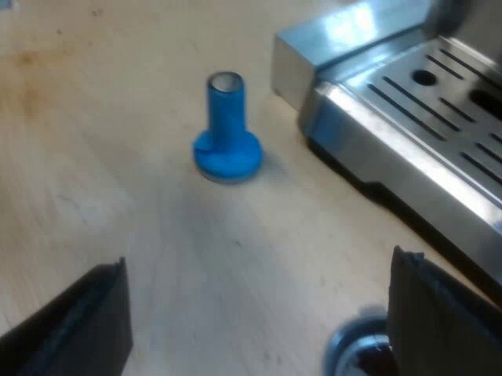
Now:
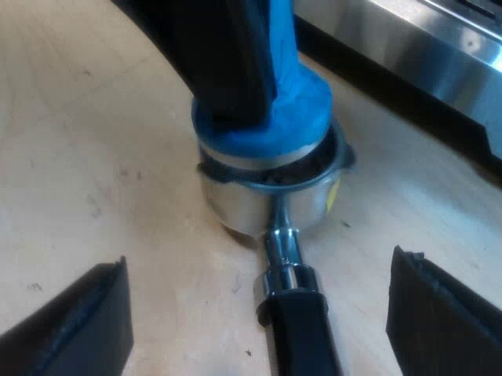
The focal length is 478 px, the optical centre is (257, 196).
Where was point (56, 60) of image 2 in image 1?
[210, 224]
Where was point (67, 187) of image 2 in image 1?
[217, 358]
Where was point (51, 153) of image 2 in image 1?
[205, 320]
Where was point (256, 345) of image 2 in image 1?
out of view
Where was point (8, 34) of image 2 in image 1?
[173, 193]
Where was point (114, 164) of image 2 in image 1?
[254, 339]
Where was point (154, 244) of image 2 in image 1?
out of view
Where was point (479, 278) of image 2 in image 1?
out of view
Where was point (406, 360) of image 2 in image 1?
on the gripper
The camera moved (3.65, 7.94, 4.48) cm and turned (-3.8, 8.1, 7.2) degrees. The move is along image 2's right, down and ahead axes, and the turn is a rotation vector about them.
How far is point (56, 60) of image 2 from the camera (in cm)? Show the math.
In image 1: (210, 224)
Lens distortion: small
Without the rotation = (210, 224) rotated by (3.8, -8.1, -7.2) degrees = (143, 203)
Parallax in y = 203 - 60 = 143 px
Pixels from centre = 203 - 196 = 7 px
Depth = (focal length · move down - pixels from centre · move ahead) / parallax = (478 · 7.94 - 7 · 4.48) / 143 = (3795.32 - 31.36) / 143 = 3763.96 / 143 = 26.3 cm
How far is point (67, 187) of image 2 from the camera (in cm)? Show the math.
In image 1: (217, 358)
Lens distortion: small
Without the rotation = (217, 358) rotated by (3.8, -8.1, -7.2) degrees = (168, 334)
Parallax in y = 334 - 187 = 147 px
Pixels from centre = 334 - 196 = 138 px
Depth = (focal length · move down - pixels from centre · move ahead) / parallax = (478 · 7.94 - 138 · 4.48) / 147 = (3795.32 - 618.24) / 147 = 3177.08 / 147 = 21.6 cm
